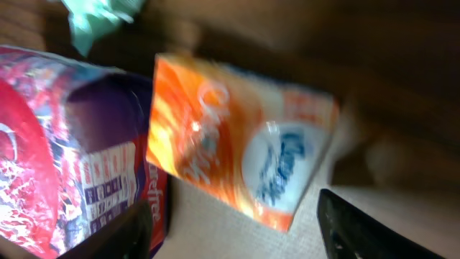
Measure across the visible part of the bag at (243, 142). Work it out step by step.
Real span ~ 6.9 cm
Edges: (151, 111), (314, 166)
Apparent span = sqrt((314 - 151)**2 + (166 - 111)**2) = 172 px
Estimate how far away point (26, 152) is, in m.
0.10
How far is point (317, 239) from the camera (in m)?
0.11
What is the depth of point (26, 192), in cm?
11.1
